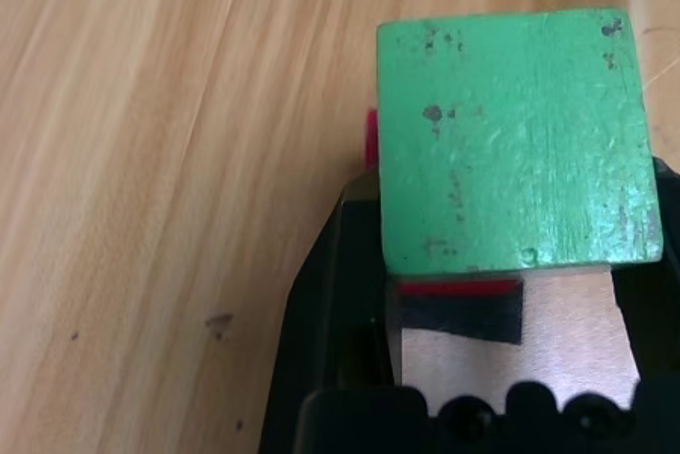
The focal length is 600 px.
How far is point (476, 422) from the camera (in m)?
0.064
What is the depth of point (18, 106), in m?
0.184
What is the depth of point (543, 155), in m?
0.086
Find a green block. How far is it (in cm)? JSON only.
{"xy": [517, 167], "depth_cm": 8.6}
